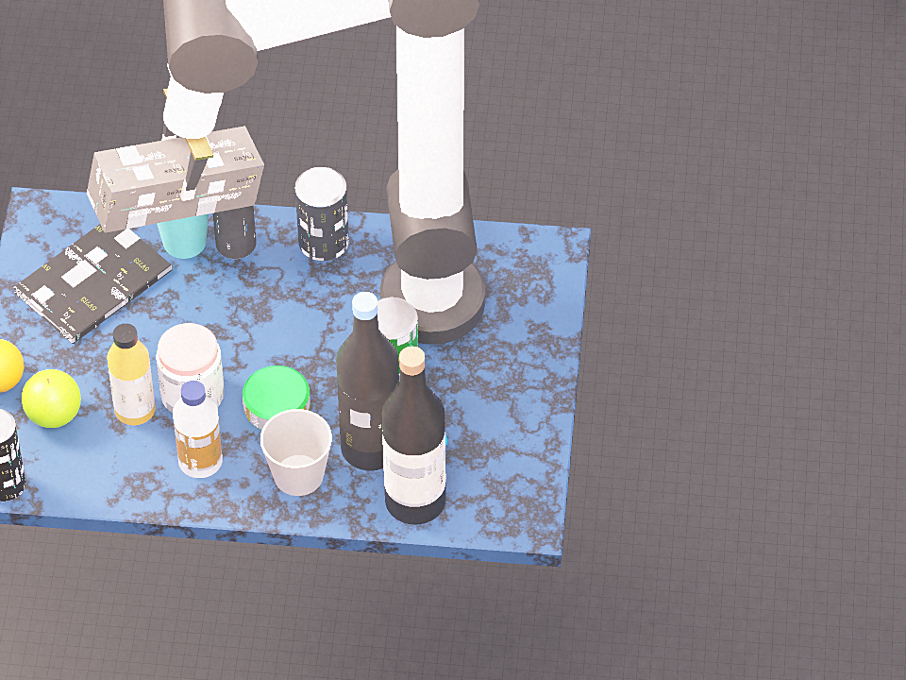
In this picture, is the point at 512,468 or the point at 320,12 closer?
the point at 320,12

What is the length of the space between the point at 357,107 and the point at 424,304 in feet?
3.82

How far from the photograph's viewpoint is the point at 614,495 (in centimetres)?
525.0

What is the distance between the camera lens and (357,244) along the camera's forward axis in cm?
470.4

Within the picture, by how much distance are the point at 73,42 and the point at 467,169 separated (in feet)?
2.26

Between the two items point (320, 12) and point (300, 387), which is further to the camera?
point (300, 387)

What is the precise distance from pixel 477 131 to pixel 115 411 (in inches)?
50.91

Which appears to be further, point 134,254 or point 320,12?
point 134,254

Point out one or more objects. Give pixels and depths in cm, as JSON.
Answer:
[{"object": "bottle", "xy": [413, 445], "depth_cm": 430.2}, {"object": "book", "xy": [92, 280], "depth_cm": 465.5}]

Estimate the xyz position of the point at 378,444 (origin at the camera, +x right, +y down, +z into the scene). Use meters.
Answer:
(-0.092, 0.130, 4.446)

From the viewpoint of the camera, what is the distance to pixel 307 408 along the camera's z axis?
178.07 inches

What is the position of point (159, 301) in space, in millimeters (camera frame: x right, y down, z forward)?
(-381, -50, 4649)

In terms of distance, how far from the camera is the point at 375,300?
4.27m

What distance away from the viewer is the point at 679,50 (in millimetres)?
5762

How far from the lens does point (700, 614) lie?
201.85 inches

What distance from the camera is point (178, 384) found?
14.685 feet

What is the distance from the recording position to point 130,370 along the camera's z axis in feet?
14.57

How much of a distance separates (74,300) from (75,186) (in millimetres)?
988
